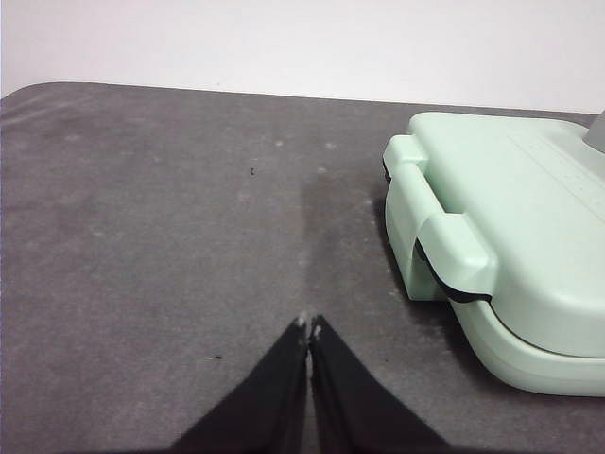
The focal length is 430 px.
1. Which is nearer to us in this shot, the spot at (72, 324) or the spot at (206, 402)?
The spot at (206, 402).
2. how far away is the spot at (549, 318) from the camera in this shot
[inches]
Approx. 7.5 inches.
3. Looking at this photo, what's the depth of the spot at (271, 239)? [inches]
Approx. 13.9 inches.
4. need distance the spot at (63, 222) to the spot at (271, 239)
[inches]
Approx. 6.7 inches.
